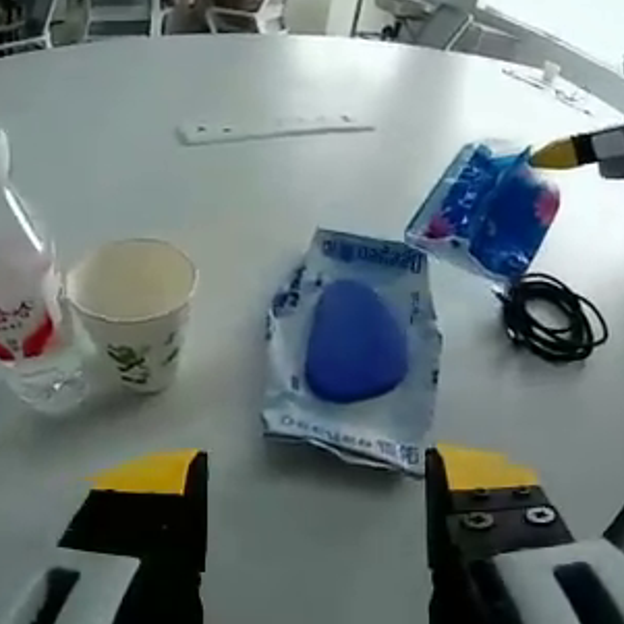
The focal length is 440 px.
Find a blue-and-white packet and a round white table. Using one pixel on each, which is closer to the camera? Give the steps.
Blue-and-white packet: pixel (353, 349), depth ≈ 30.1 cm
Round white table: pixel (243, 535), depth ≈ 20.0 cm
Compare the depths: 20.0 < 30.1
Closer to the camera: round white table
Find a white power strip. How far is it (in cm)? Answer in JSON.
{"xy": [274, 129], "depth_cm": 57.0}
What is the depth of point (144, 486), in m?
0.088
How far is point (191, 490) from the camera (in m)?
0.090
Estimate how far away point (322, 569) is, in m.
0.192
